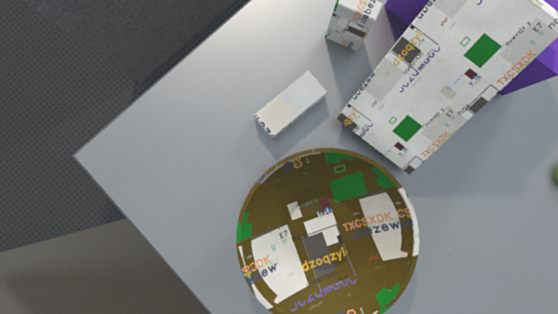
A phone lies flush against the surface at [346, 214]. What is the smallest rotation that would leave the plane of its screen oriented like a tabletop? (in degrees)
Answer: 1
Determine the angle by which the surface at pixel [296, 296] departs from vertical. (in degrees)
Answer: 47
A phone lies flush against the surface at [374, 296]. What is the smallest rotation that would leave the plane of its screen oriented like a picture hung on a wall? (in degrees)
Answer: 43
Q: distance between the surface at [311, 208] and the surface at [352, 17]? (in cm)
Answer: 14.0
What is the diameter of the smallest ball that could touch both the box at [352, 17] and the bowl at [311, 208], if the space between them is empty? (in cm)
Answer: 7.9
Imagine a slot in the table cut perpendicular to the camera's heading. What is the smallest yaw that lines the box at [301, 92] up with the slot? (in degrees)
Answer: 40
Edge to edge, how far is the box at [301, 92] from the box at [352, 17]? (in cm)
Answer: 3.3
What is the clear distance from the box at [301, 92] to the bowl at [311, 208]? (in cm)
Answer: 2.3
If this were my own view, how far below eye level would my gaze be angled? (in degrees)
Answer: 87
